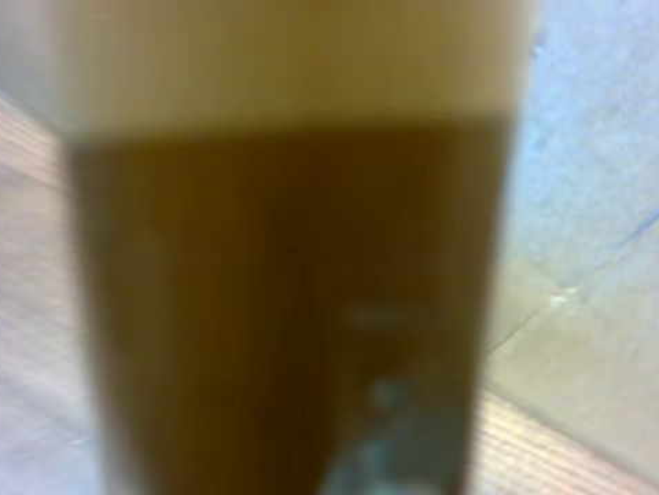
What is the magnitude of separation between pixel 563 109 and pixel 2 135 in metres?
0.409

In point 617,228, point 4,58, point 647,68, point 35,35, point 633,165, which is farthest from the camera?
point 4,58

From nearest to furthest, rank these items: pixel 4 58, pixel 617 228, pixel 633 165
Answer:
pixel 633 165
pixel 617 228
pixel 4 58

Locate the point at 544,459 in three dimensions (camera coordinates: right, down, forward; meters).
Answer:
(0.159, 0.157, 0.321)

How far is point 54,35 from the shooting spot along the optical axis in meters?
0.323

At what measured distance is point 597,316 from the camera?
0.853 feet

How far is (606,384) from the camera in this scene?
0.290 metres

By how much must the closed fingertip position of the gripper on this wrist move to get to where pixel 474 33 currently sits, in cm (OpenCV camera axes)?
(6.1, -13.0, 9.9)

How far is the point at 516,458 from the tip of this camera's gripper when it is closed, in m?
0.284

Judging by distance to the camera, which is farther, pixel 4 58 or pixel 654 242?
pixel 4 58

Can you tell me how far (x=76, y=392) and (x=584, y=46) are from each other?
320 millimetres

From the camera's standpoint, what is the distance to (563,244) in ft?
0.789

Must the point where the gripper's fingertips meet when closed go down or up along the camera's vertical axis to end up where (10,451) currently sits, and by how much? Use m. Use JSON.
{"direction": "down", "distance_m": 0.075}

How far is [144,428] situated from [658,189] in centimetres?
29.8

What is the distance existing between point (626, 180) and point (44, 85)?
0.413m

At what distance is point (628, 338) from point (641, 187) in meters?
0.106

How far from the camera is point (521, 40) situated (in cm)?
18.9

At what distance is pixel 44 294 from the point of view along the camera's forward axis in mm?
300

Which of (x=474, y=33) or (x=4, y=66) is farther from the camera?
(x=4, y=66)

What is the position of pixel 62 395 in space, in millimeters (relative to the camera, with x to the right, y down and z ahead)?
(-157, 87, 267)

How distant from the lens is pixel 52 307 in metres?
0.296

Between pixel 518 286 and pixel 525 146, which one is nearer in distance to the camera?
pixel 525 146

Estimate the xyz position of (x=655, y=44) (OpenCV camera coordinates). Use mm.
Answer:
(128, -80, 167)

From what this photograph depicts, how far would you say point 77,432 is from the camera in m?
0.257

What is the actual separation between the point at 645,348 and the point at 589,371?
4.2 cm

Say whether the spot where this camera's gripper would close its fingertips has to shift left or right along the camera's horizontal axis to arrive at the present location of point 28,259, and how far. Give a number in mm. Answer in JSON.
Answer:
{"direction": "left", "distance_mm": 210}

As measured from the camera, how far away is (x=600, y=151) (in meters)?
0.202
